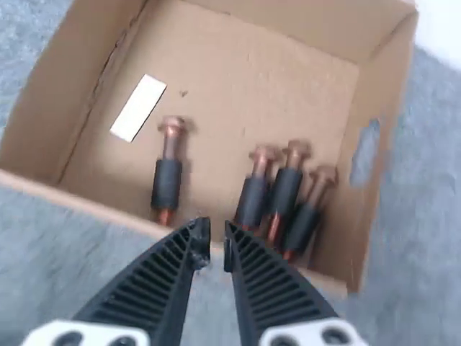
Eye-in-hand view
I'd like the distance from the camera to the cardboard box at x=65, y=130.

21.3 centimetres.

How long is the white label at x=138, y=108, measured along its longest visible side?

Roughly 5.1 centimetres at its longest.

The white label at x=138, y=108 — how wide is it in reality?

Close to 1.9 centimetres.

